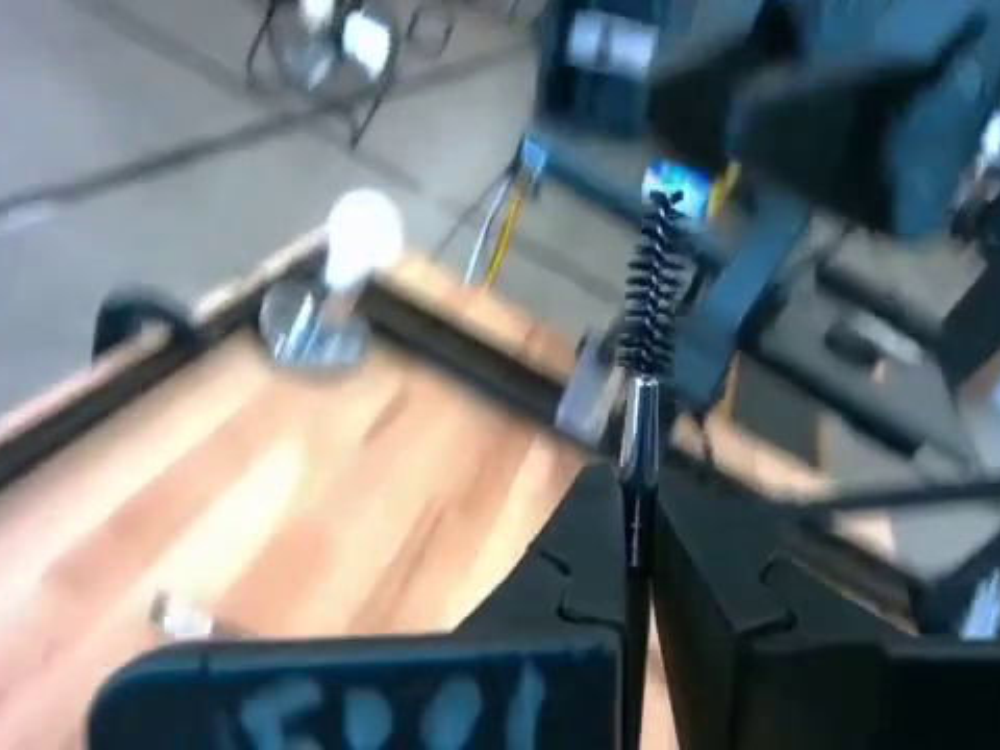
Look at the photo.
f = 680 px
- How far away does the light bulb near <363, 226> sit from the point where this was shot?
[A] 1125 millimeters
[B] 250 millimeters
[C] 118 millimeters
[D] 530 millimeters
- [D]
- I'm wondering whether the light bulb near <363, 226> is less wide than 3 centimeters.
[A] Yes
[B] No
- [B]
